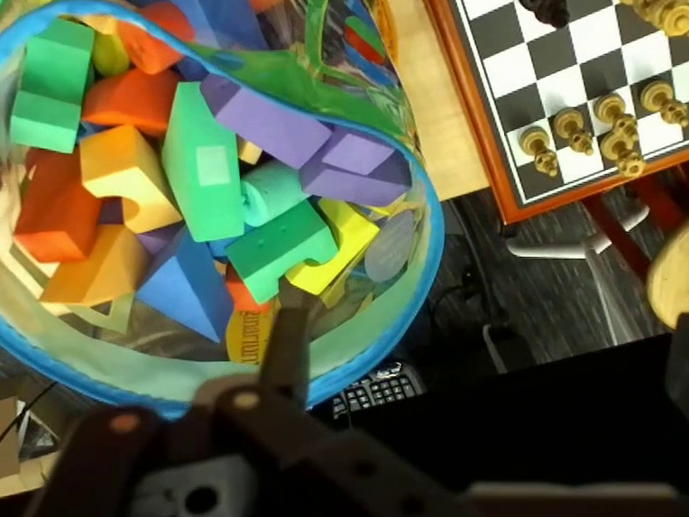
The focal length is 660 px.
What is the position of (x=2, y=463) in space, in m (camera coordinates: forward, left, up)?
(2.000, 1.013, -0.608)

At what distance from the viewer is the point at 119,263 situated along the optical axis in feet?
1.572

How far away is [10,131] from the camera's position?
41.0cm

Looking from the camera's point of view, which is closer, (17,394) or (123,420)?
(123,420)

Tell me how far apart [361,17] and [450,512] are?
1.372 ft

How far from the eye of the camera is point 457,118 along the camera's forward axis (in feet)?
2.091

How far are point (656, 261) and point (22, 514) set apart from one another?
4.003ft

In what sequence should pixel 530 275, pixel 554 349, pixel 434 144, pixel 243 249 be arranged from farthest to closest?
1. pixel 554 349
2. pixel 530 275
3. pixel 434 144
4. pixel 243 249

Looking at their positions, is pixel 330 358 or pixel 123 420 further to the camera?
pixel 330 358

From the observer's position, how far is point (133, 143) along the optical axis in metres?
0.438

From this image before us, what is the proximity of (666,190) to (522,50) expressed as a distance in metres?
0.725

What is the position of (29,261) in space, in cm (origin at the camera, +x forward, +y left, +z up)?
(46.5, 21.7, -0.2)

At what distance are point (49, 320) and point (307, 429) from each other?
0.403 metres

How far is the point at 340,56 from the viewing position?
396 millimetres

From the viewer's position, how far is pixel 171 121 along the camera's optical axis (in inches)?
17.20

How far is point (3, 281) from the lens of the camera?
42.7cm

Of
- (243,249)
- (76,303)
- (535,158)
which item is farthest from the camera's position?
(535,158)

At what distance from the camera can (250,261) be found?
488 millimetres

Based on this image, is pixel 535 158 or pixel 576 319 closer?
pixel 535 158

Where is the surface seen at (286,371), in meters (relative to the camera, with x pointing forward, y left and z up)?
(0.126, 0.011, -0.021)

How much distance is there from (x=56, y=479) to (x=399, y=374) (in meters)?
1.125

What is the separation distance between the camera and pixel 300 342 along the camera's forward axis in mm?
138

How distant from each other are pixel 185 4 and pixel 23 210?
178 millimetres
